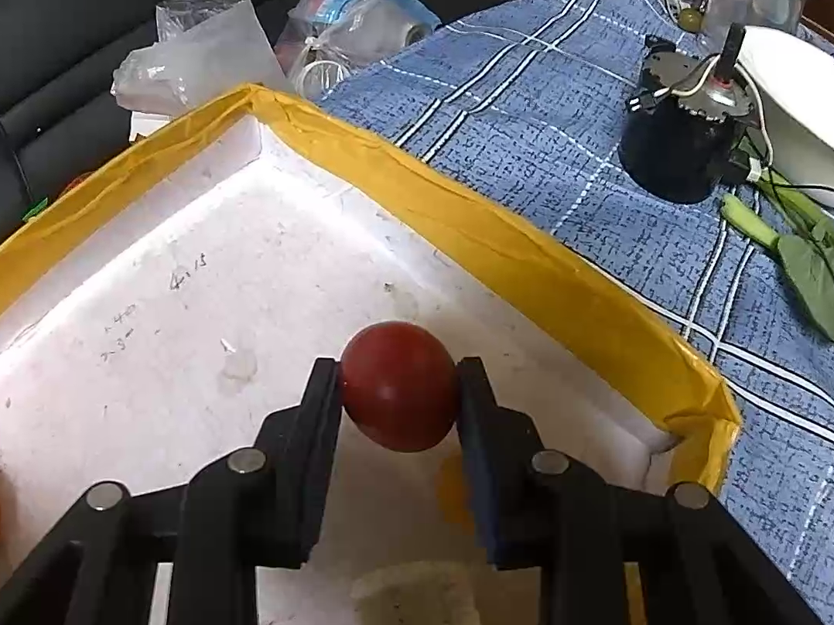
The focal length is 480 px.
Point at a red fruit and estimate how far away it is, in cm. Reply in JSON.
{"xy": [398, 386], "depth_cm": 9.5}
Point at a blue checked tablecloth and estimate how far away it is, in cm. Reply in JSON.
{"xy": [555, 115], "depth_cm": 22.2}
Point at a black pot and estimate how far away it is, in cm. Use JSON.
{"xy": [683, 146], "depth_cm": 16.3}
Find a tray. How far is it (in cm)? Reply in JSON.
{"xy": [478, 239], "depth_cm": 14.1}
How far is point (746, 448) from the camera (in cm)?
11.7
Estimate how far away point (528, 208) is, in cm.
18.7
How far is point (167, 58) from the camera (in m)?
0.40
